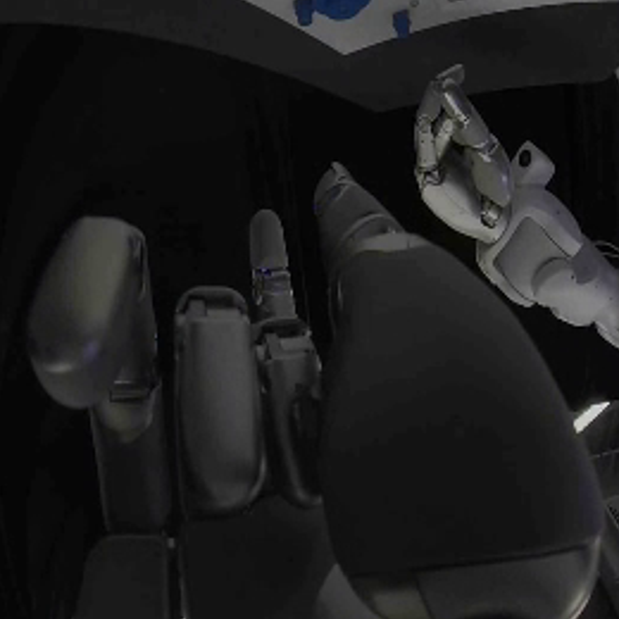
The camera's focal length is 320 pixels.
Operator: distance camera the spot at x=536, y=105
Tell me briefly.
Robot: The distance from the camera to the spot at x=536, y=105 is 919 mm.
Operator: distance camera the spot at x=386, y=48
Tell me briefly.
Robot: The distance from the camera to the spot at x=386, y=48 is 411 mm.
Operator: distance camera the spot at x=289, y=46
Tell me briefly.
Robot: The distance from the camera to the spot at x=289, y=46 is 378 mm.
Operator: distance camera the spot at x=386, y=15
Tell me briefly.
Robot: The distance from the camera to the spot at x=386, y=15 is 313 mm.
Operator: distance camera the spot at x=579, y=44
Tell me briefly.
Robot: The distance from the camera to the spot at x=579, y=44 is 322 mm.
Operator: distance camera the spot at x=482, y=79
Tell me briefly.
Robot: The distance from the camera to the spot at x=482, y=79 is 545 mm.
